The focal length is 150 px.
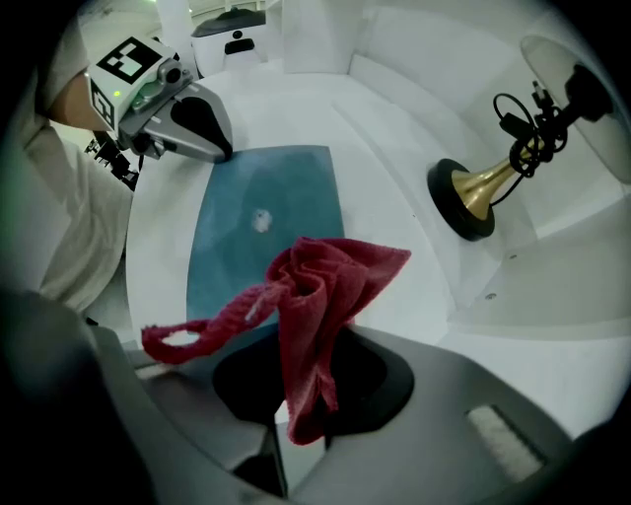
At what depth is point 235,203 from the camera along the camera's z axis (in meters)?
0.145

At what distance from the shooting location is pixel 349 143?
0.197 metres

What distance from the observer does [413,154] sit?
20.2 centimetres

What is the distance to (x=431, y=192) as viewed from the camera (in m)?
0.177

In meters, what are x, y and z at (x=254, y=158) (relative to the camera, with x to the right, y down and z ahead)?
(-0.079, -0.116, 0.164)

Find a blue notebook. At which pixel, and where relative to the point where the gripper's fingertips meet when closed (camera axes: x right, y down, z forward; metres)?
[265, 228], offset (-0.043, -0.073, 0.033)

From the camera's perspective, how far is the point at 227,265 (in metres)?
0.128

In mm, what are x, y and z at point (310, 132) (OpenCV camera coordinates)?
(-11, -182, 198)

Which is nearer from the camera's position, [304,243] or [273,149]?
[304,243]

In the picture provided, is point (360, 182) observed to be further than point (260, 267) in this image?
Yes

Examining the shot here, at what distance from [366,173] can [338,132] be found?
0.311 ft

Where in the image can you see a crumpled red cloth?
(316, 285)

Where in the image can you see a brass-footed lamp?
(493,177)

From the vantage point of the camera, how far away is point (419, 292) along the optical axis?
14.3 cm

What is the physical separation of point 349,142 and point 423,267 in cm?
20.4

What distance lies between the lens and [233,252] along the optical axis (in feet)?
0.431

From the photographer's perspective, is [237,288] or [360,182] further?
[360,182]

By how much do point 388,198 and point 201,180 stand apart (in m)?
0.244

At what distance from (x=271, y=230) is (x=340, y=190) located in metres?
0.092

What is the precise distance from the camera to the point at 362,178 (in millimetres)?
178
